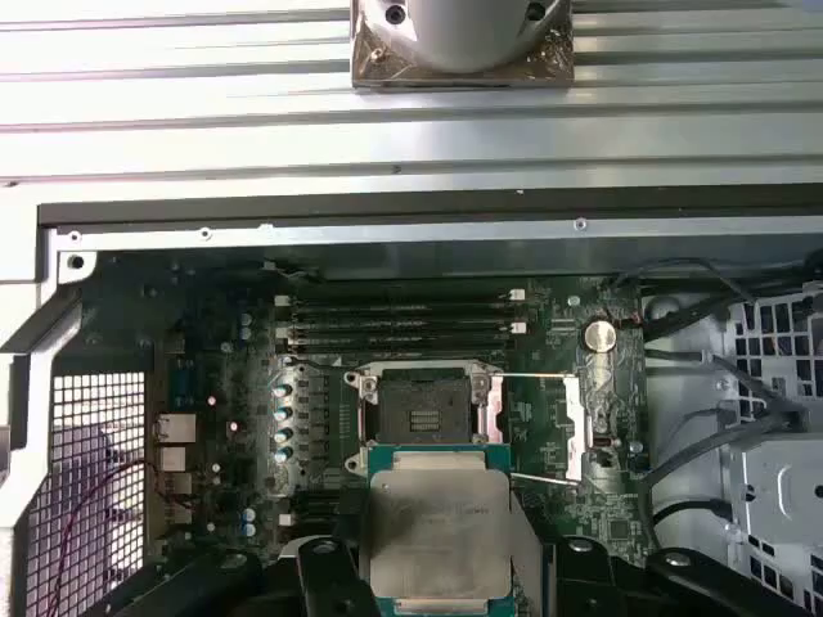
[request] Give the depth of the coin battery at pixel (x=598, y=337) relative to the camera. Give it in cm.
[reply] 32cm
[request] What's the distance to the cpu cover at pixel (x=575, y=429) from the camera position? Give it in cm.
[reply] 32cm
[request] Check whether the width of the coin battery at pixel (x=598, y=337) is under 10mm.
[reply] no
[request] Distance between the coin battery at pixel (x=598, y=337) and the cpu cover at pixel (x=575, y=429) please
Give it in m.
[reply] 0.06m
